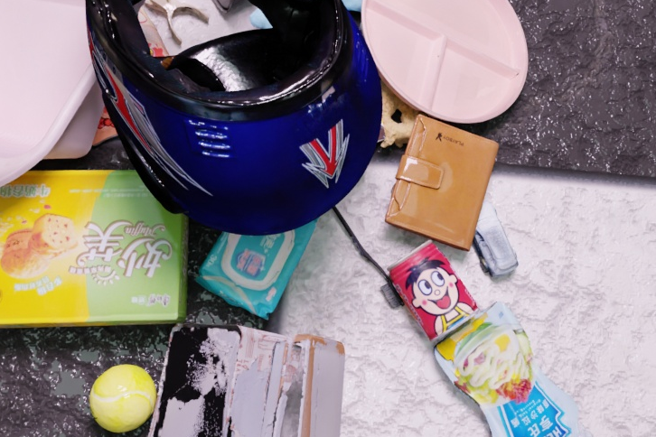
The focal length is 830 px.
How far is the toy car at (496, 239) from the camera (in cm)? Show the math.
Endpoints: (482, 206), (513, 271)
Actual span ≈ 8.4 cm
Span in the image = √((513 - 482)² + (271 - 206)²) = 72 px
Distance = focal length · actual span / span in the image = 830 · 8.4 / 72 = 96.8 cm
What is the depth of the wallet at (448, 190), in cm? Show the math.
Endpoints: (460, 129), (424, 236)
Actual span ≈ 12.9 cm
Span in the image = √((460 - 424)² + (236 - 129)²) = 113 px
Distance = focal length · actual span / span in the image = 830 · 12.9 / 113 = 94.8 cm
